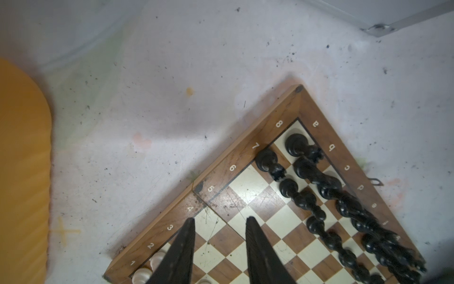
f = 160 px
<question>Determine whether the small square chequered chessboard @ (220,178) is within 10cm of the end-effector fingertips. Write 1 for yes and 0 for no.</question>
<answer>1</answer>
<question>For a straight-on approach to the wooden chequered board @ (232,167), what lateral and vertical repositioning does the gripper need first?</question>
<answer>Right: 1.0cm, up: 0.6cm</answer>
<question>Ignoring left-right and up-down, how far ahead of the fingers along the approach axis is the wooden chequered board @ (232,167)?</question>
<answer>Roughly 4.7cm</answer>
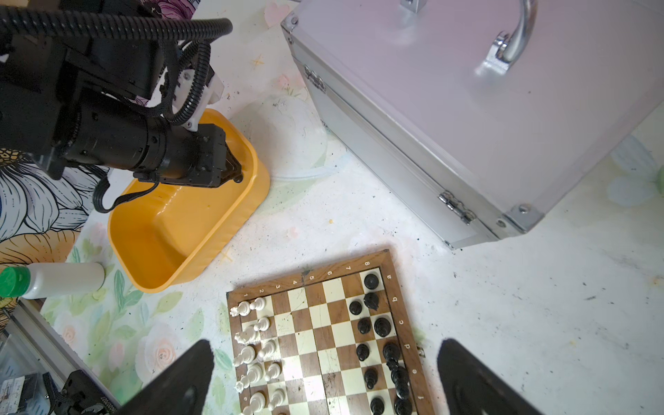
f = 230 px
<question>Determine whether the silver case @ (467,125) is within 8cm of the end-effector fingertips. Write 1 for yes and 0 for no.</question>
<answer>0</answer>
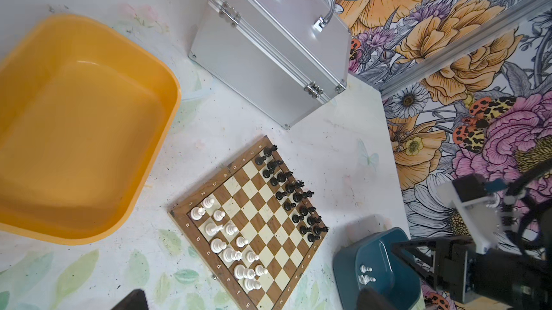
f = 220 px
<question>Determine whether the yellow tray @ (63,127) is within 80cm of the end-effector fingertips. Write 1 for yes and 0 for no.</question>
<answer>1</answer>
